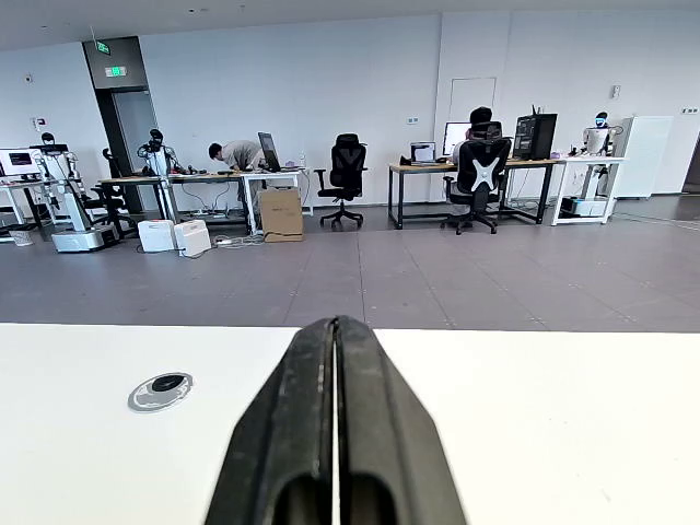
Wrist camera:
<question>Report the depth value at the spot at column 70, row 417.</question>
<answer>Roughly 11.0 inches.</answer>
<question>Report the depth value at the spot at column 371, row 337.</question>
<answer>Roughly 3.2 inches.</answer>
<question>Report the depth value at the spot at column 97, row 421.</question>
<answer>Roughly 10.8 inches.</answer>
<question>Report the depth value at the spot at column 418, row 399.</question>
<answer>Roughly 2.6 inches.</answer>
